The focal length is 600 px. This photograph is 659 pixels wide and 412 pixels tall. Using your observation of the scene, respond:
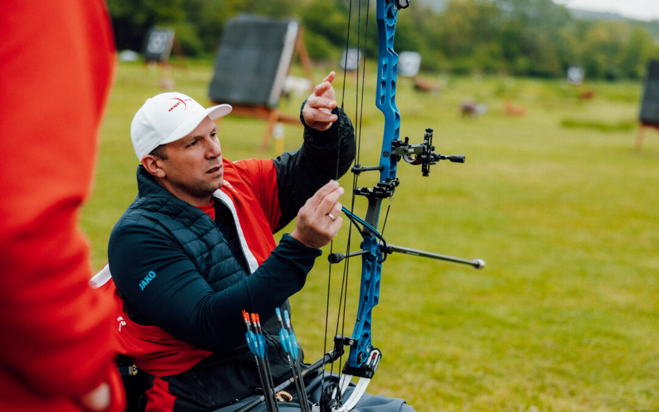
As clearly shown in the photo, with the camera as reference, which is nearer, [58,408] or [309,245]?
[58,408]

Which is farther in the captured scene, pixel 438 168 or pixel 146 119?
pixel 438 168

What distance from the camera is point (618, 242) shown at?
724 centimetres

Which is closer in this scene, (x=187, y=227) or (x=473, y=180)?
(x=187, y=227)

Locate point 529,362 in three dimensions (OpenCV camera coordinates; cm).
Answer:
(137, 107, 409)

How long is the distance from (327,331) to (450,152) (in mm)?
9754

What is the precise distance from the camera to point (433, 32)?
60406mm

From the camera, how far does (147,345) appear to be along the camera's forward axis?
1.73 meters

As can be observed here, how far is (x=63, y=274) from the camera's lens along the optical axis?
2.50ft

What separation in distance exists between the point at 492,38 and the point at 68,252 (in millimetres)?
66301

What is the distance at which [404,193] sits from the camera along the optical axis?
9.34 metres

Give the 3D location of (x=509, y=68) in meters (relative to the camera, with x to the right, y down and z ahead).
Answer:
(17.34, -13.20, 57.25)

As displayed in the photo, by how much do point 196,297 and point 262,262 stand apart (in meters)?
0.39

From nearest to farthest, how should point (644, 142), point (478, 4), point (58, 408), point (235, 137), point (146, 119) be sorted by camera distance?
point (58, 408), point (146, 119), point (235, 137), point (644, 142), point (478, 4)

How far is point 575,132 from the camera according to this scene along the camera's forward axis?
20.4 m

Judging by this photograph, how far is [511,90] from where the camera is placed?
115ft

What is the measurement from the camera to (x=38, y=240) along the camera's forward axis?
722 millimetres

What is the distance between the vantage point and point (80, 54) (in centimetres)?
78

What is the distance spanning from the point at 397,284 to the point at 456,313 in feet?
2.34

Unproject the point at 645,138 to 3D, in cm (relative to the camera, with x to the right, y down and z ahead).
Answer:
(1039, -223, 1959)

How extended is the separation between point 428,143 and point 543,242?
216 inches

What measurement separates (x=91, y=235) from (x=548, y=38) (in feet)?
209

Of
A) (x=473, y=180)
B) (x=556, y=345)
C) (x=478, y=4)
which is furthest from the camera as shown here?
(x=478, y=4)
